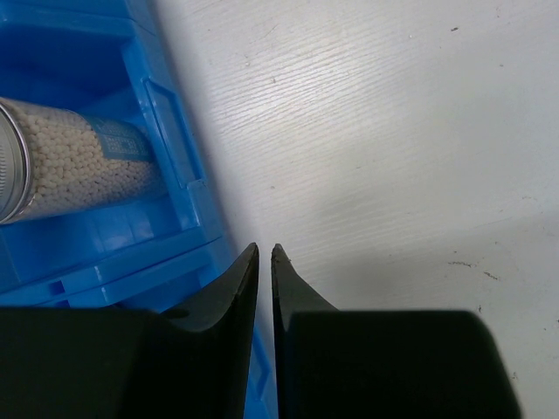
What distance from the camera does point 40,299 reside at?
7.33 inches

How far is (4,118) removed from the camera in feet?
0.446

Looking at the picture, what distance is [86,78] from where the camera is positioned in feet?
0.797

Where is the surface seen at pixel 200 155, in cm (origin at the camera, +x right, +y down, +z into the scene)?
(-6.3, -4.7, 27.3)

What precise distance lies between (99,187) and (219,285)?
0.125 m

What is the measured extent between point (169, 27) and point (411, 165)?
8.38 inches

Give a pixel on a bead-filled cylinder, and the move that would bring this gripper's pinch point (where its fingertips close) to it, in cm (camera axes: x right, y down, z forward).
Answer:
(79, 166), offset (-9.3, -4.1, 1.8)

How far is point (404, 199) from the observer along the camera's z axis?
24.6 cm

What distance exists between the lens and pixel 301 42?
0.810 feet

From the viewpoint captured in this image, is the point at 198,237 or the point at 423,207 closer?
the point at 198,237

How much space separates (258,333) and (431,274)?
0.135 meters

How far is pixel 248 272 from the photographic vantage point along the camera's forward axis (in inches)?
4.66

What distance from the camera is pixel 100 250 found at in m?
0.302

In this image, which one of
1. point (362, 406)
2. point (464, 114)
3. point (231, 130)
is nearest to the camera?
point (362, 406)

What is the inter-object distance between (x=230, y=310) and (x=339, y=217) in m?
0.184

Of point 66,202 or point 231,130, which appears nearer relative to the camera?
point 66,202

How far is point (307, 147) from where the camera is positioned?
10.05 inches

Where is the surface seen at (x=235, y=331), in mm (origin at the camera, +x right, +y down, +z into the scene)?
(-12, 31, 92)
